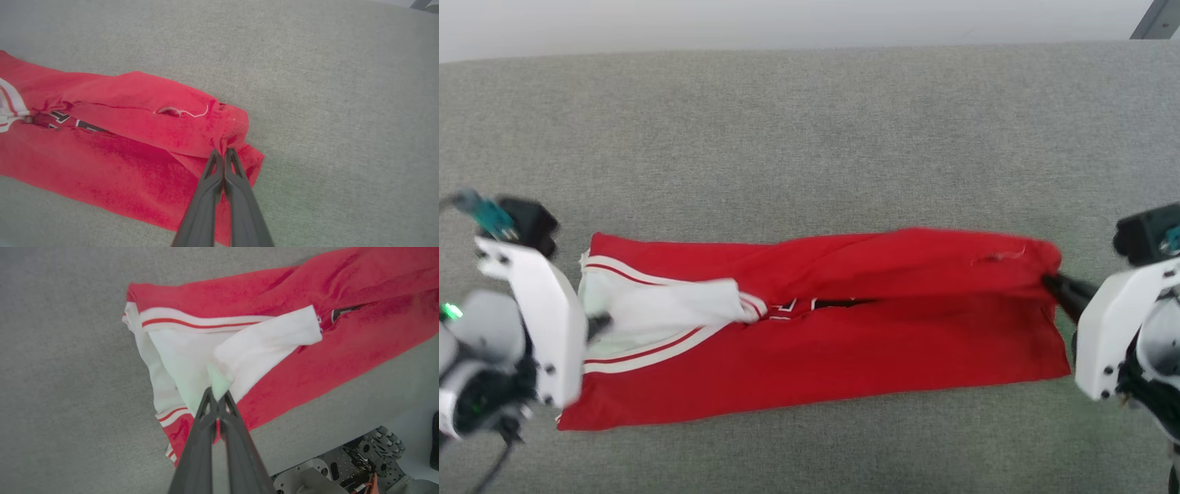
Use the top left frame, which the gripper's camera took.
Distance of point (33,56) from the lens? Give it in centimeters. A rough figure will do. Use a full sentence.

In this image, the depth of point (33,56) is roughly 27 cm.

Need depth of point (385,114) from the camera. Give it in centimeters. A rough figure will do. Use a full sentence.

Point (385,114) sits 18 cm from the camera.

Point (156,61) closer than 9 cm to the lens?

No.

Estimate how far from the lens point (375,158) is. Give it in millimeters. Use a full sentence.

The camera is separated from point (375,158) by 168 mm.

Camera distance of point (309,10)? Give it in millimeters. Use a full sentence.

The estimated depth of point (309,10) from the camera is 245 mm.

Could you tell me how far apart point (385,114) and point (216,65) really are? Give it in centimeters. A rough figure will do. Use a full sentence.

The segment joining point (385,114) and point (216,65) has a length of 20 cm.

